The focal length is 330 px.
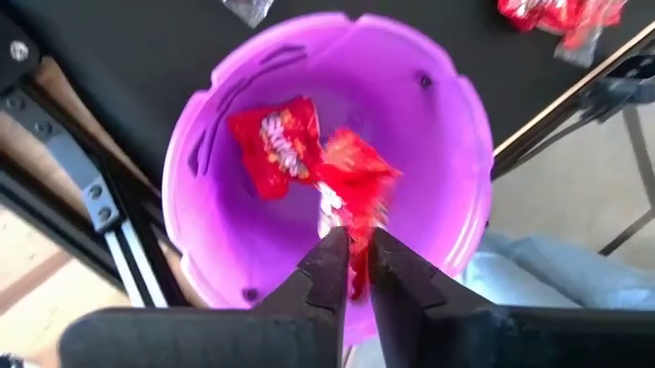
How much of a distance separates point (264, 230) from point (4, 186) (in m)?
0.188

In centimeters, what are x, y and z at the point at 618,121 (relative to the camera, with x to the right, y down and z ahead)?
(131.8, -29.9, 149.4)

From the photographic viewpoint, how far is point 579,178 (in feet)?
5.079

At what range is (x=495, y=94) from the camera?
0.324 m

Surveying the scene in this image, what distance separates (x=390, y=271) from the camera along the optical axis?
0.247ft

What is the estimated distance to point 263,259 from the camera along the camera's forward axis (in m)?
0.250

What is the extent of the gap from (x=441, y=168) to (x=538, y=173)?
1530mm

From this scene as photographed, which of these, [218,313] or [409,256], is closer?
[218,313]

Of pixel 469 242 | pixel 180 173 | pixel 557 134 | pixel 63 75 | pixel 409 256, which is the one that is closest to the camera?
pixel 409 256

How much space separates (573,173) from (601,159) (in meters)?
0.158

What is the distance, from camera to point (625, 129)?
152.0 centimetres

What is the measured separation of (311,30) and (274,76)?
0.105m

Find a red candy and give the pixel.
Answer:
(352, 179)

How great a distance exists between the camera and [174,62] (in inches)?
9.62

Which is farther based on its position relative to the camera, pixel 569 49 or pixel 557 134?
pixel 557 134

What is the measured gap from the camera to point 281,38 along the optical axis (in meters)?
0.141

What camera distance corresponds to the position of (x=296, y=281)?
0.068 m

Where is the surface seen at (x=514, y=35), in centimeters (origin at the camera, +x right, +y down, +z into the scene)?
(17.4, -14.3, 30.9)
